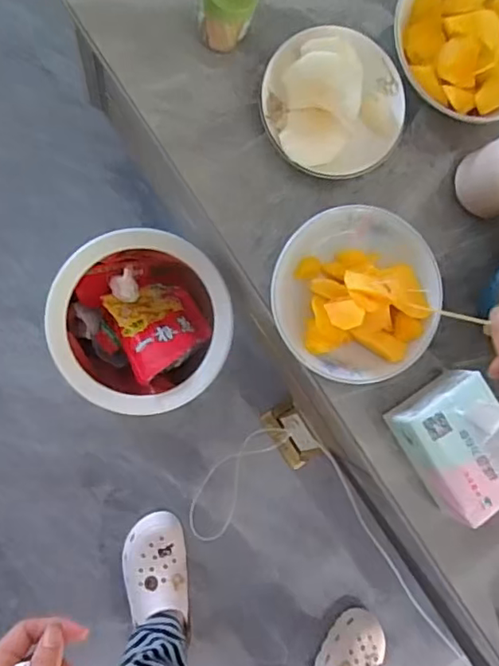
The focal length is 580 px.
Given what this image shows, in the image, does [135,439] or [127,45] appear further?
[135,439]

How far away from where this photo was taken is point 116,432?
1.013m

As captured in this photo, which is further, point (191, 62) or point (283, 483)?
point (283, 483)

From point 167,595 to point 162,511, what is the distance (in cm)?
13.6

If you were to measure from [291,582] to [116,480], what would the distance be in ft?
1.272

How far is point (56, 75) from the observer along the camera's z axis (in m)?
0.983

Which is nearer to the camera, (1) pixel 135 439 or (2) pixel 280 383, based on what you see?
(1) pixel 135 439

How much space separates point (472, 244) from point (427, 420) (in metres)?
0.217

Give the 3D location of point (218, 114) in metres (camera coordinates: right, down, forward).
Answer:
(-0.032, -0.226, 0.599)

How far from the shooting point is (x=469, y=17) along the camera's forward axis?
575 mm

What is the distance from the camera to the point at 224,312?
73.8cm

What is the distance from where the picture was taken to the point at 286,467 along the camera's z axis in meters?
1.057

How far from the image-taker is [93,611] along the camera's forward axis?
978mm

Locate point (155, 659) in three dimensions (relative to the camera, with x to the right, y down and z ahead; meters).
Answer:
(-0.136, 0.472, 0.826)

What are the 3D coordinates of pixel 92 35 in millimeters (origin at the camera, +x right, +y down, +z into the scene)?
(-155, -294, 571)

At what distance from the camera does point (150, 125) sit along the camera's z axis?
0.589m

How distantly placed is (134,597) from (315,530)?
1.140 feet

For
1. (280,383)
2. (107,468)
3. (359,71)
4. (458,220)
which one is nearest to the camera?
(359,71)

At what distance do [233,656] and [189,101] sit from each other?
0.974m

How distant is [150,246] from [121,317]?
0.101m

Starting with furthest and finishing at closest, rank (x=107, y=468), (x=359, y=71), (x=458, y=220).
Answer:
1. (x=107, y=468)
2. (x=458, y=220)
3. (x=359, y=71)

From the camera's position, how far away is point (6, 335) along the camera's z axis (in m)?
1.003

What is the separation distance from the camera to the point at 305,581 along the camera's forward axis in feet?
3.579
